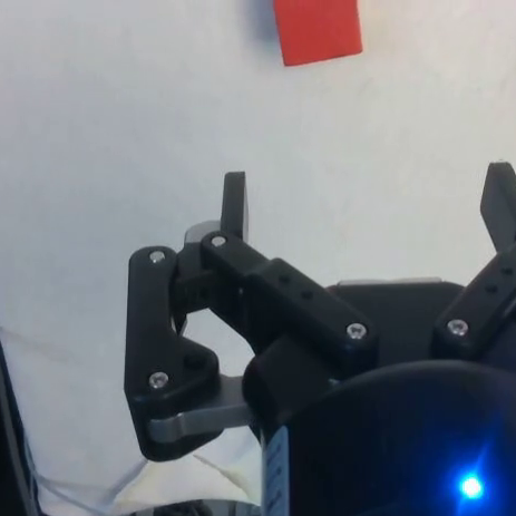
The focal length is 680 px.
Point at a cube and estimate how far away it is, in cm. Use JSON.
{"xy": [315, 28], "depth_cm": 40.8}
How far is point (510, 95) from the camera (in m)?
0.491
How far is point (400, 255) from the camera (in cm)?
58.3
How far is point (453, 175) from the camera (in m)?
0.533
